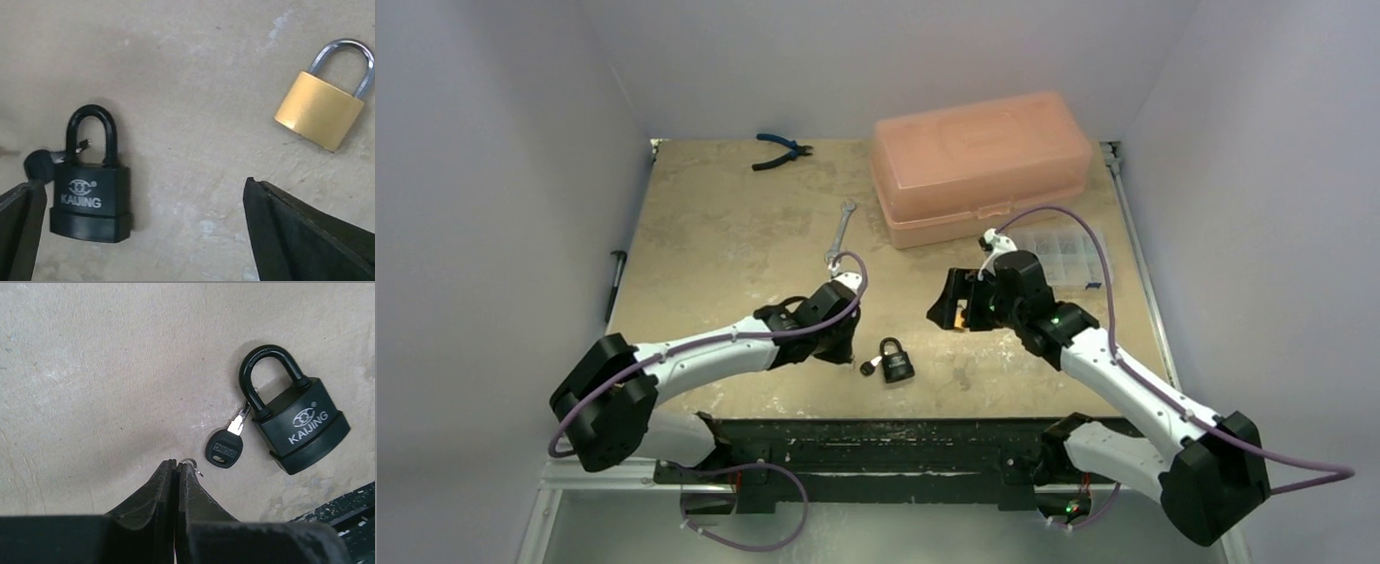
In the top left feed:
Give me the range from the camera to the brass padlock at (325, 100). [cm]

I'd say 21.9 centimeters.

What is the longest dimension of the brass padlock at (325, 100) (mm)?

57 millimeters, roughly.

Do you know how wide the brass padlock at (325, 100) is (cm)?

About 3.5 centimeters, judging by the image.

